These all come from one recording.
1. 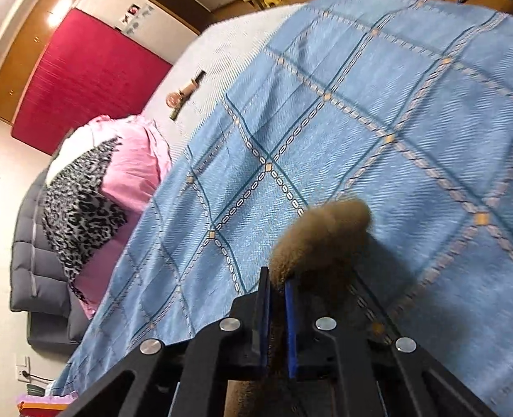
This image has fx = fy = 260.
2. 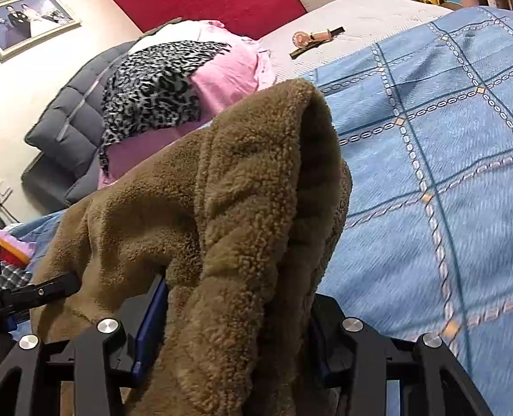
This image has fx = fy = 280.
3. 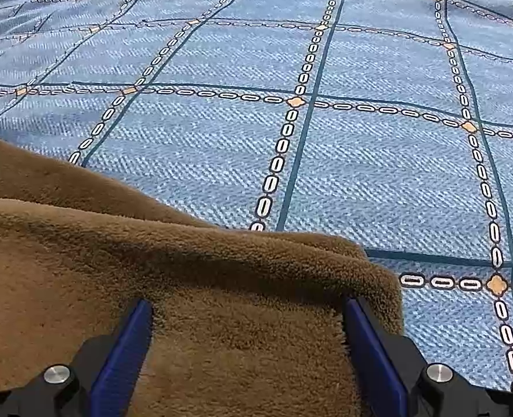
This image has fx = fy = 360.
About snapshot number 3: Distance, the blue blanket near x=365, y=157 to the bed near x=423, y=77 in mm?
Around 120 mm.
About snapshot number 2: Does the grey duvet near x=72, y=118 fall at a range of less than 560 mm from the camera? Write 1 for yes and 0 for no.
0
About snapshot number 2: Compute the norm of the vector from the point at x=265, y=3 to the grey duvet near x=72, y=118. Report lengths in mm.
Around 2464 mm.
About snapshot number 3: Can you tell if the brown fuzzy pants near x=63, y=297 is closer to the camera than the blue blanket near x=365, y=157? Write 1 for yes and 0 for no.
1
